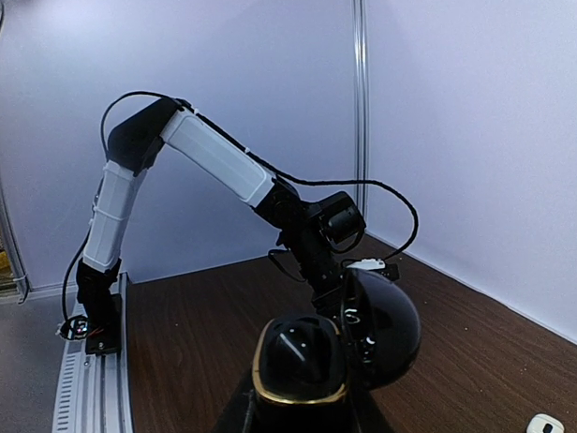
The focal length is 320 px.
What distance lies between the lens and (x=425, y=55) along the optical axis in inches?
25.77

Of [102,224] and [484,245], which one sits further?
[484,245]

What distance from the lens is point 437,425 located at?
1.060 ft

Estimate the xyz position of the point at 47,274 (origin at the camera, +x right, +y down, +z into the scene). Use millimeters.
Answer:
(-619, 149, 644)

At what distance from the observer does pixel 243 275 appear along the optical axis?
74.5 cm

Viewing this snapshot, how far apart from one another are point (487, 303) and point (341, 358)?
0.657 metres

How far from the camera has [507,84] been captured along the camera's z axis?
487mm

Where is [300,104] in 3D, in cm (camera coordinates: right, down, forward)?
(3.1, -30.5, 83.0)

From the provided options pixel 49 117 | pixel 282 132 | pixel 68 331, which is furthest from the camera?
pixel 282 132

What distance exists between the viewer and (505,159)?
1.741 ft

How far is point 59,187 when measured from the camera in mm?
614

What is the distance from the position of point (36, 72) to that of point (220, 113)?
1.562 ft

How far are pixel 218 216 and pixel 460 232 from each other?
60.4 cm

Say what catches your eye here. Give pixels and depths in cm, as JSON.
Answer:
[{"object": "charging case", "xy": [301, 364], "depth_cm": 6.4}]

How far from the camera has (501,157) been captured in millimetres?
539

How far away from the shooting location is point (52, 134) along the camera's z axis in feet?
1.886

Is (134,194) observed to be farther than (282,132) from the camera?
No

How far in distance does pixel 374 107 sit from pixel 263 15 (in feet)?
1.340
